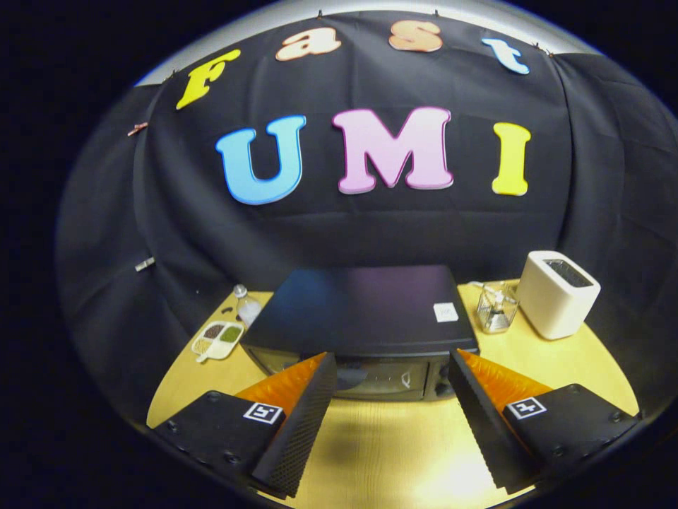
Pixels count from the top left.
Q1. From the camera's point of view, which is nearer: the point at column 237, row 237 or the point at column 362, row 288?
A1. point at column 362, row 288

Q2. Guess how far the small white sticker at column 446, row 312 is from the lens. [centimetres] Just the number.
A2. 26.8

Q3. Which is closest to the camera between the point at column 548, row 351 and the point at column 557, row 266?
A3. point at column 548, row 351

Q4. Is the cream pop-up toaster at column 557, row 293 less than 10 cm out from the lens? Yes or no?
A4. no

